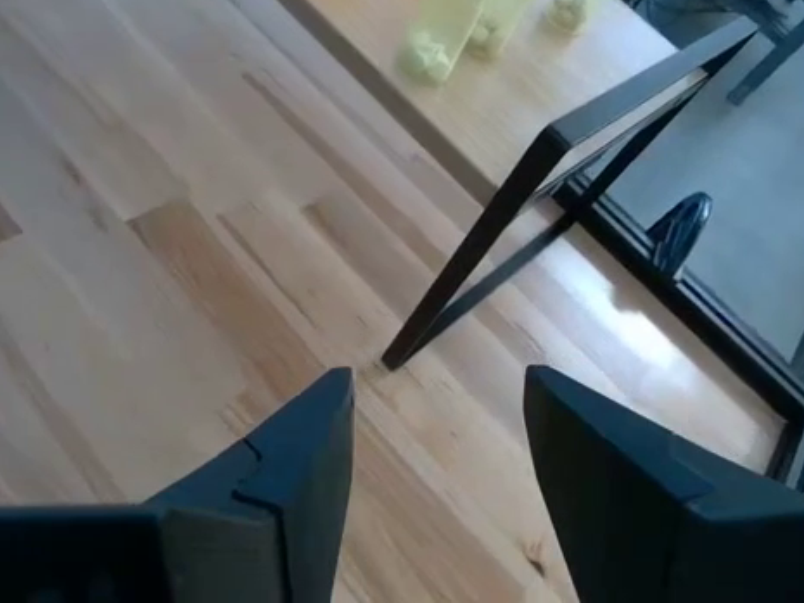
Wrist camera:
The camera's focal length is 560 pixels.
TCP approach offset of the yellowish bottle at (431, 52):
14.1 cm
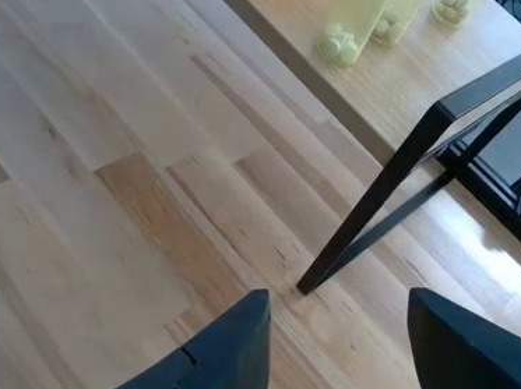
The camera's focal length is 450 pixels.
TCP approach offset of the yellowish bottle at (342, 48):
13.8 cm
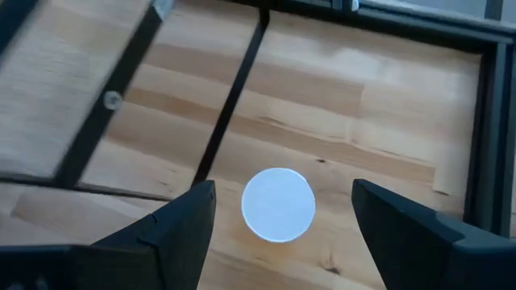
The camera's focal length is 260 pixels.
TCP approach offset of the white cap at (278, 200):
3.9 cm
